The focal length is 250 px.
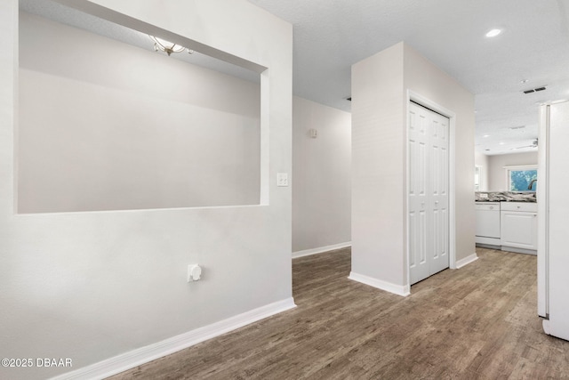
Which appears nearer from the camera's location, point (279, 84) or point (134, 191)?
point (279, 84)

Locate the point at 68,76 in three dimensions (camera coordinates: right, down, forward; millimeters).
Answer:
(-2093, -1096, 2416)

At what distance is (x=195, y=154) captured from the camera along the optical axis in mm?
3197

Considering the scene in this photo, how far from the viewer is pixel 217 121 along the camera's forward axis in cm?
339

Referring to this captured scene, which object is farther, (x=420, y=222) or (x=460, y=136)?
(x=460, y=136)

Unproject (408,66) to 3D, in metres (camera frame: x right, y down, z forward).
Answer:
(1.36, -1.36, 2.73)

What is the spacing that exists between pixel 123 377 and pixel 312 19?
3098 mm

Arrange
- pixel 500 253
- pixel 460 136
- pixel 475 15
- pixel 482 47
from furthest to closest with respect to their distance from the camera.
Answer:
pixel 500 253 > pixel 460 136 > pixel 482 47 > pixel 475 15

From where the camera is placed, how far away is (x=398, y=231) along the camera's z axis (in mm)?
2678

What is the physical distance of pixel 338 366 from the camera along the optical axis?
1.58m

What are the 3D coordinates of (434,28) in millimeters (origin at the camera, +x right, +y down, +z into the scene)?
(1476, -1585, 2451)

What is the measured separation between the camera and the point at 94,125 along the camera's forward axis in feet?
8.34

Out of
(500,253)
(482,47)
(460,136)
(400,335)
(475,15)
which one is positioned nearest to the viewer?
(400,335)

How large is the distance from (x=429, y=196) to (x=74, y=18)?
4252mm

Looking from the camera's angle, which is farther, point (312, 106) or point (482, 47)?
point (312, 106)

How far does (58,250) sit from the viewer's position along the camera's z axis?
138 centimetres

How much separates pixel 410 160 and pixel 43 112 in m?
3.72

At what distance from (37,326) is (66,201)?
4.76ft

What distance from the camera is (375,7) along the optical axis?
2.18 m

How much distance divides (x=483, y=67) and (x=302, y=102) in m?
2.49

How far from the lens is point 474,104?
4.39 metres

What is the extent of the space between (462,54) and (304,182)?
2.66 metres

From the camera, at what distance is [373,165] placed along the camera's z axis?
295 centimetres
